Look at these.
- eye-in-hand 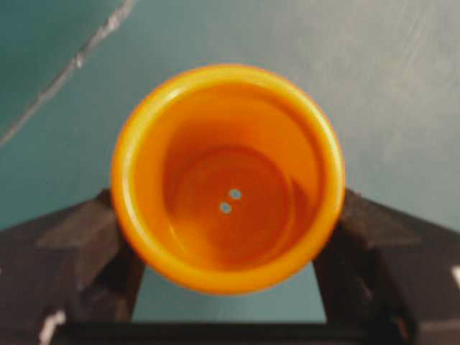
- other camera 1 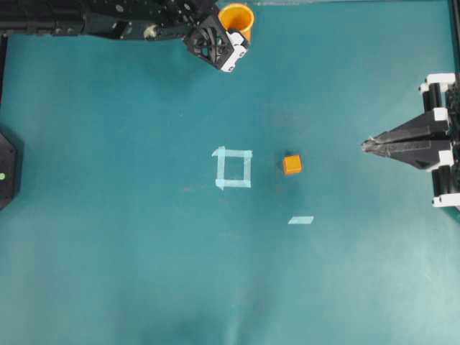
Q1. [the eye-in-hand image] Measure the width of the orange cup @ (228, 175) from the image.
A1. about 56 millimeters

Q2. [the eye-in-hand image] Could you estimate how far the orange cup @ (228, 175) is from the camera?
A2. about 159 millimeters

